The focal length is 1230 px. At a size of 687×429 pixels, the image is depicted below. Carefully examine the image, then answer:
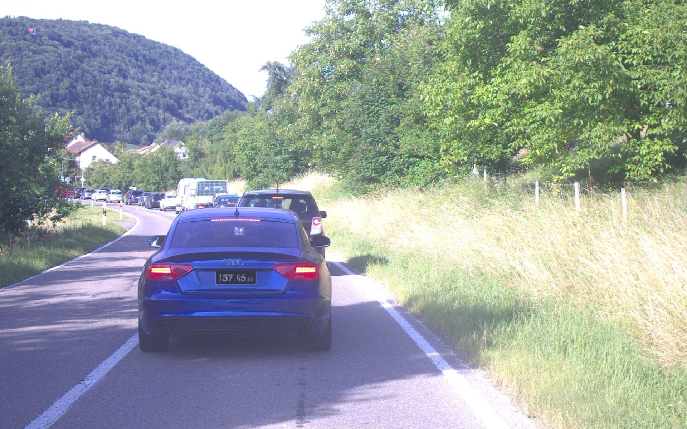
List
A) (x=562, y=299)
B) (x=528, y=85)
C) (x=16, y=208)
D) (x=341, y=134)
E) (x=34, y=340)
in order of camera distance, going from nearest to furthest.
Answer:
(x=34, y=340) → (x=562, y=299) → (x=528, y=85) → (x=16, y=208) → (x=341, y=134)

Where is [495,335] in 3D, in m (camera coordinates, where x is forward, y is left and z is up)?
(12.36, -1.56, -1.25)

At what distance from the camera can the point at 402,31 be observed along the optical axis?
207 feet

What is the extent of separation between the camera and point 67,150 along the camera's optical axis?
120ft

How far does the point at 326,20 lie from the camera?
61.2 meters

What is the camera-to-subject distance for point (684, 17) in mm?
26749

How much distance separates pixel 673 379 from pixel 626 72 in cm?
1869

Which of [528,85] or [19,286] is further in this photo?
[528,85]

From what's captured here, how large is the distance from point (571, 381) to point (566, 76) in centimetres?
1841

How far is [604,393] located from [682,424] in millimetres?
1263

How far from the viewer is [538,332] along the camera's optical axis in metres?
12.1

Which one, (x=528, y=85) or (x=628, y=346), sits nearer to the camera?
(x=628, y=346)

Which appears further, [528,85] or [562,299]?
[528,85]

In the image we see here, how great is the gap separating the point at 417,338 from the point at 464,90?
1819 centimetres

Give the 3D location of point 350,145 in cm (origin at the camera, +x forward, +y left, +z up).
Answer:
(6233, -45, 328)

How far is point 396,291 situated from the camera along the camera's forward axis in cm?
1950

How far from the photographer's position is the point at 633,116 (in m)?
27.5

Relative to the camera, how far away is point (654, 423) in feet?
24.7

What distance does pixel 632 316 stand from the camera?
1310cm

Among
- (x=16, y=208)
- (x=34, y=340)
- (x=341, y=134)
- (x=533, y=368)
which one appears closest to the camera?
(x=533, y=368)

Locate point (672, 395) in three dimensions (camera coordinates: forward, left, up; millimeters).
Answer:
(8504, -2298, -1282)

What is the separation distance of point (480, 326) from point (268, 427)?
578 cm

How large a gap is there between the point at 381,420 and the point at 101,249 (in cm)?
2484
